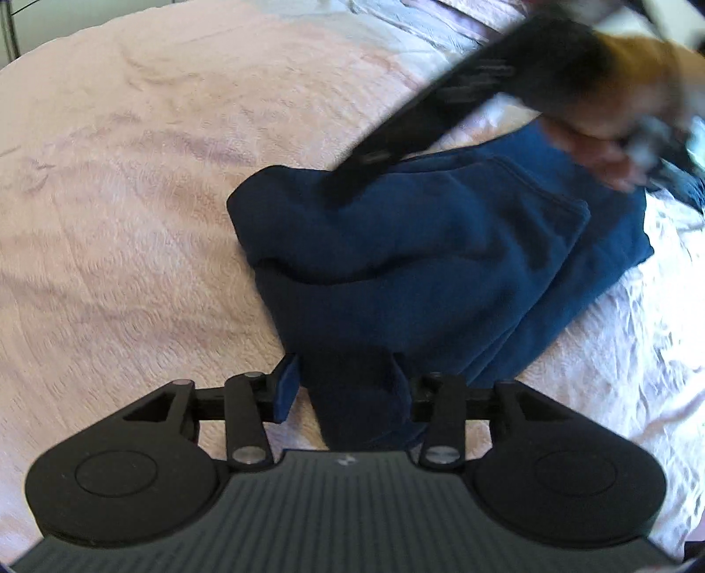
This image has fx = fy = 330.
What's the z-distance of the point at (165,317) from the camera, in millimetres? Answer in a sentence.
Measured from the camera, the point at (165,317) is 181mm away.
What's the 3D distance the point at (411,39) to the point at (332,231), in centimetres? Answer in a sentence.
As the crow flies, the point at (411,39) to the point at (332,231) is 64.7cm.
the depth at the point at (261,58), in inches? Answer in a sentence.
The point at (261,58) appears at a camera distance of 15.7in.
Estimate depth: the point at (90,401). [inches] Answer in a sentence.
The distance from the camera to the point at (90,401) is 5.7in.
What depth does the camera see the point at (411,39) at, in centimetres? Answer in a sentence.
The distance from the camera to the point at (411,39) is 55.5cm.
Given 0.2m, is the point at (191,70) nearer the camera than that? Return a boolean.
False
